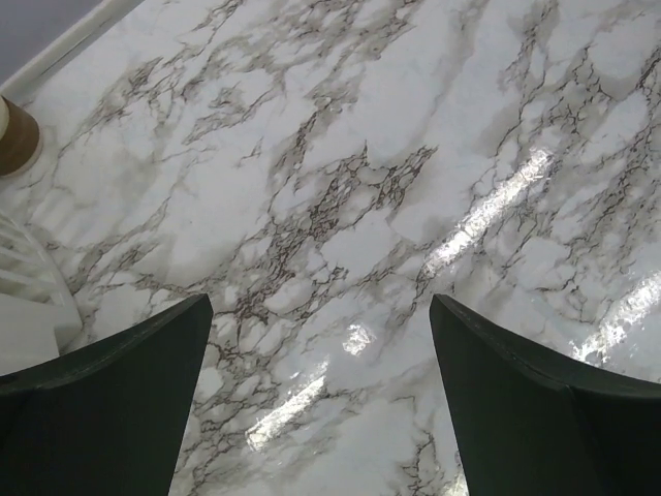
Query: Range to the spot at pixel (600, 459)?
(A) 5.6 centimeters
(B) 3.6 centimeters
Result: A
Query: Check whether the spot at pixel (426, 33) lies at a greater depth than the spot at pixel (217, 400).
(A) No
(B) Yes
Result: B
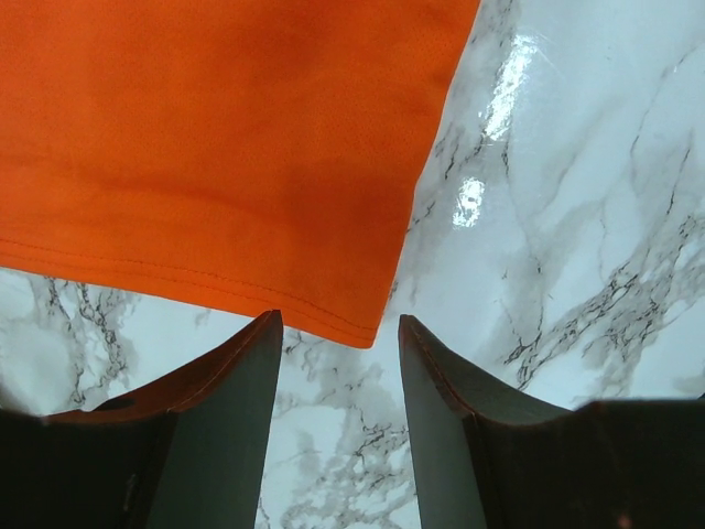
Query: Range to the spot at pixel (191, 508)?
(A) 3.6 centimeters
(B) 7.2 centimeters
Result: B
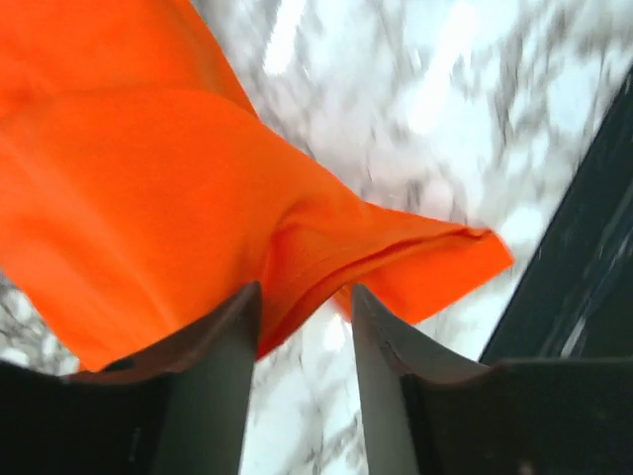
Query: Range to the spot at pixel (212, 331)?
(A) 9.4 centimeters
(B) 14.2 centimeters
Result: A
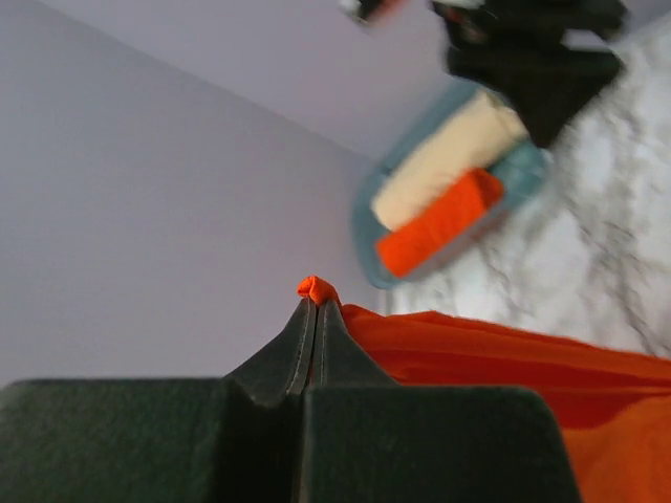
Query: Range to the spot at pixel (149, 232)?
(A) 539.5 centimeters
(B) 58.1 centimeters
(C) 122.1 centimeters
(D) 256.6 centimeters
Result: B
